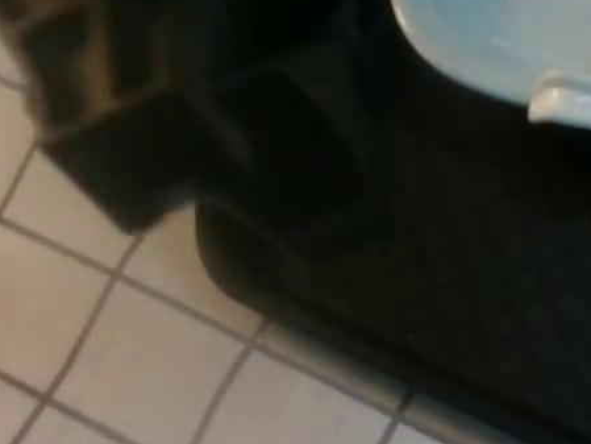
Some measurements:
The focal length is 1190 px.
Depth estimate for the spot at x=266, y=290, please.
353 millimeters from the camera.
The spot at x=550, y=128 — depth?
I'd estimate 354 millimeters.
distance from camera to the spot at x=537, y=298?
That's 336 millimeters.
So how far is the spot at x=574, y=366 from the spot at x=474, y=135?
About 78 millimeters apart.
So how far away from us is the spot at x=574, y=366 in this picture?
About 326 millimeters.
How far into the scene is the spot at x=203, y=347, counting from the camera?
About 360 millimeters from the camera.
